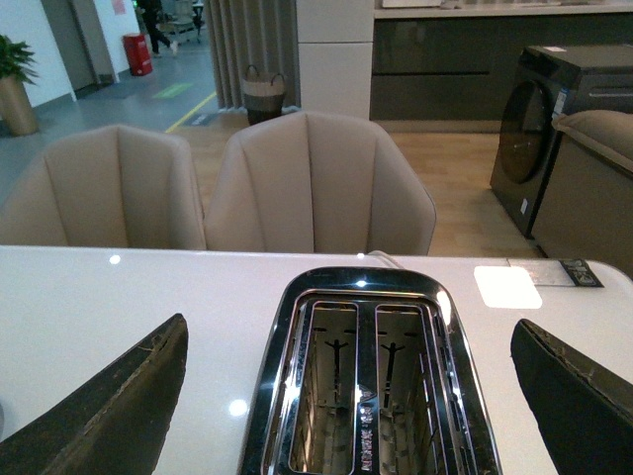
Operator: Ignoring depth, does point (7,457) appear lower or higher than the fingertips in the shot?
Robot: Lower
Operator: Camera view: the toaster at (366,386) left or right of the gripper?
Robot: Right
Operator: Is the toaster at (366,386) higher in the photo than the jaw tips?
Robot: No
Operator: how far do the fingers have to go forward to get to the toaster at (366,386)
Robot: 10.7 centimetres
